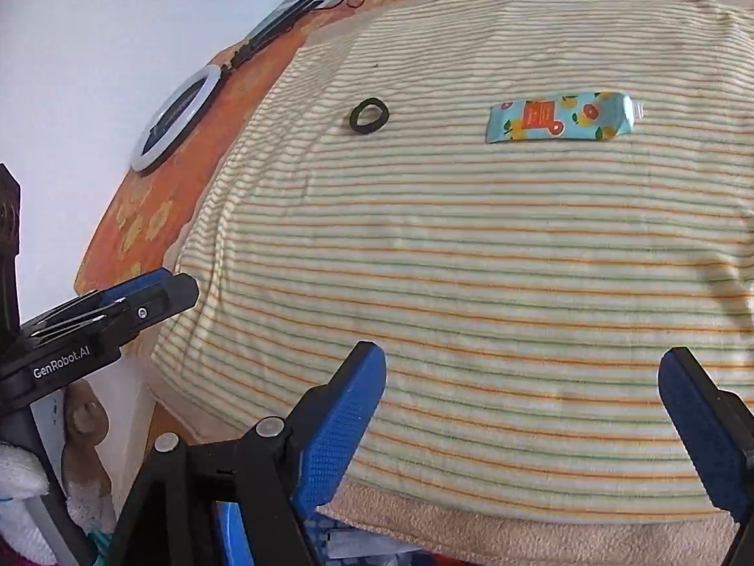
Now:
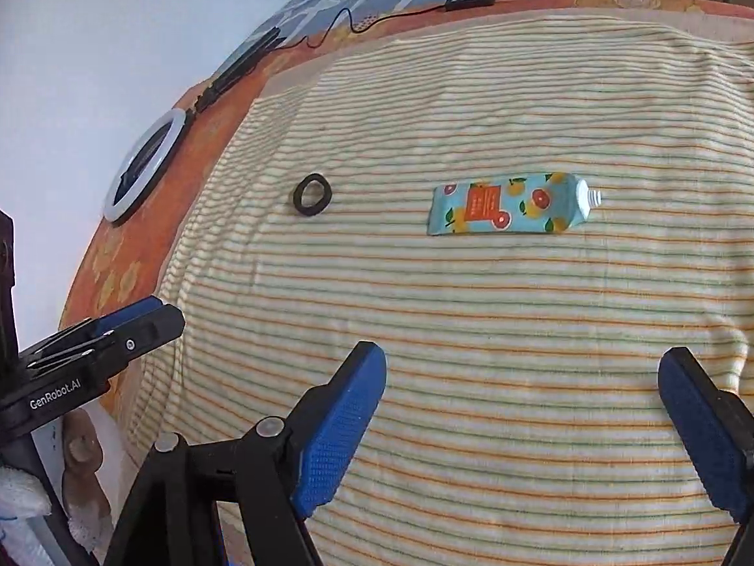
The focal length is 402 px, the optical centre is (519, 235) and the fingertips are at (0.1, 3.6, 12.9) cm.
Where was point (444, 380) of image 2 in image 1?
[505, 259]
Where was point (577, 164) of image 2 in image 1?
[620, 89]
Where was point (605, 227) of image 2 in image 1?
[647, 137]
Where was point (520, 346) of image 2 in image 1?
[578, 228]
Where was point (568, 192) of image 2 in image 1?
[615, 107]
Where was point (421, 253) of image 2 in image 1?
[480, 157]
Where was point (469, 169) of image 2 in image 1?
[523, 91]
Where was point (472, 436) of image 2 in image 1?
[533, 308]
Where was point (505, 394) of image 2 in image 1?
[565, 269]
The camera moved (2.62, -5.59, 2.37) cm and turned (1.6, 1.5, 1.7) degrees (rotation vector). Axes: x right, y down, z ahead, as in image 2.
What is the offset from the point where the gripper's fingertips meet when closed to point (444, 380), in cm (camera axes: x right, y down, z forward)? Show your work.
Same point in image 1: (505, 259)
Lens distortion: too large to triangulate
Depth by eye: about 19.8 cm
Right of the camera: about -3.9 cm
Down from the camera: about 7.6 cm
Offset = (right, down, depth) - fingertips = (-3.9, 7.6, 19.8) - (0.1, 3.6, 12.9) = (-4.0, 4.0, 6.9) cm
Would closing now pinch that exact spot? no
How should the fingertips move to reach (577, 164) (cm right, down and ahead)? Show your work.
Same point in image 1: (620, 89)
Lens distortion: too large to triangulate
Depth by eye: about 25.8 cm
Right of the camera: about 3.8 cm
Down from the camera: about -4.7 cm
Offset = (right, down, depth) - fingertips = (3.8, -4.7, 25.8) - (0.1, 3.6, 12.9) = (3.7, -8.3, 12.9) cm
Would closing now pinch that exact spot? no
